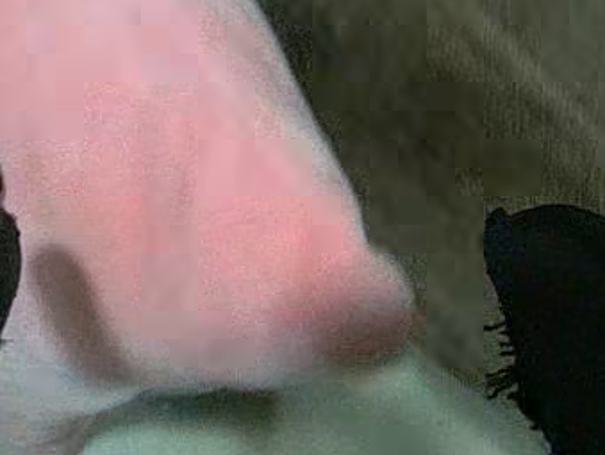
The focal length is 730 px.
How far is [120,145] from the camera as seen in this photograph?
127mm

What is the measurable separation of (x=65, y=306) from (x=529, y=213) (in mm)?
86

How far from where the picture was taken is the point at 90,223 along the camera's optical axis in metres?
0.131

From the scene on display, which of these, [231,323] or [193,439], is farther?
[193,439]

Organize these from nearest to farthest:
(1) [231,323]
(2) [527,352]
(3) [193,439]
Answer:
(2) [527,352]
(1) [231,323]
(3) [193,439]

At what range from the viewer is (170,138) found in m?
0.124

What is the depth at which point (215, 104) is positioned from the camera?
0.409 feet

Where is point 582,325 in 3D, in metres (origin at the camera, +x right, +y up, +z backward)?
(0.031, -0.011, -0.089)

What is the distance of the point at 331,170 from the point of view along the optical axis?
126 mm

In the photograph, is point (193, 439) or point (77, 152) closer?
point (77, 152)

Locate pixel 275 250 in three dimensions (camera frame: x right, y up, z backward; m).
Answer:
(-0.005, -0.004, -0.119)

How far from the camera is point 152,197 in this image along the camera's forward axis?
0.126 meters

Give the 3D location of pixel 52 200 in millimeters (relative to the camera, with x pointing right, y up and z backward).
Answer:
(-47, 5, -133)

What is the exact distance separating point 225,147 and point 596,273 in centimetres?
6.0

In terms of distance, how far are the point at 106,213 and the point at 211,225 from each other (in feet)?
0.071

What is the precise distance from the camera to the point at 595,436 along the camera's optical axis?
0.276 ft

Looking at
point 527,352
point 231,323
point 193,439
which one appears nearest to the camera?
point 527,352

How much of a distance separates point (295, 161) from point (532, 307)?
44 mm

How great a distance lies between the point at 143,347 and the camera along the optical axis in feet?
0.444

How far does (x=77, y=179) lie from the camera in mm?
130

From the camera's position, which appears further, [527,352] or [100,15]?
[100,15]

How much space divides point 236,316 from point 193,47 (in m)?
0.049
